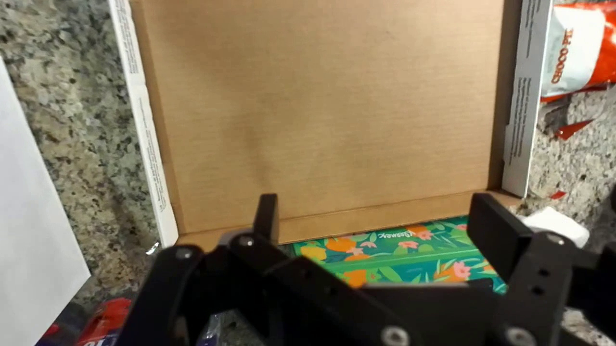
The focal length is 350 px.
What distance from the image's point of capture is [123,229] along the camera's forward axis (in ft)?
1.223

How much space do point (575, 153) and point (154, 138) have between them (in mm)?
503

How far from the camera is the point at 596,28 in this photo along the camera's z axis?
0.359 m

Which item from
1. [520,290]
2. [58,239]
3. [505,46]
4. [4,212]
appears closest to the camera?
[520,290]

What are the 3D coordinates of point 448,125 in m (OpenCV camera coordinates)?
(0.159, -0.056, 0.404)

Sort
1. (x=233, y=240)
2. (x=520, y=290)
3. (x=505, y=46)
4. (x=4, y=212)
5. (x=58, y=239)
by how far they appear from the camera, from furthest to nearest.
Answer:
(x=505, y=46)
(x=58, y=239)
(x=4, y=212)
(x=233, y=240)
(x=520, y=290)

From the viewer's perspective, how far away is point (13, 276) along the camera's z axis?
30.4 centimetres

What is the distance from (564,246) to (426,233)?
277mm

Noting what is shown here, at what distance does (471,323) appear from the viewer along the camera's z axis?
3.28 inches

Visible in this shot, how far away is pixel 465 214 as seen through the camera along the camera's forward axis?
15.65 inches

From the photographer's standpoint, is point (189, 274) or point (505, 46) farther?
point (505, 46)

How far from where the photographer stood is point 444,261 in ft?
1.151

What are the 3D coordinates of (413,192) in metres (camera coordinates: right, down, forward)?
(0.123, 0.022, 0.419)

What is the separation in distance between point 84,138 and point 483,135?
0.429 metres

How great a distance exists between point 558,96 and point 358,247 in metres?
0.297

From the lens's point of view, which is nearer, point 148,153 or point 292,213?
point 148,153

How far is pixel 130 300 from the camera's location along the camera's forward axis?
372 millimetres

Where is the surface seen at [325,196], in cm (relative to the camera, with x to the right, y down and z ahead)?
(1.7, 2.6, 39.8)

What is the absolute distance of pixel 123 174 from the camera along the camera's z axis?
1.170 ft

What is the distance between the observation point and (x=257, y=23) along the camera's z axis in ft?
1.104

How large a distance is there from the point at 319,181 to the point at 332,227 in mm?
52

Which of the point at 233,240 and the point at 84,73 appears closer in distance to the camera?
the point at 233,240

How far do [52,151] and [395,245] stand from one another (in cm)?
34.8
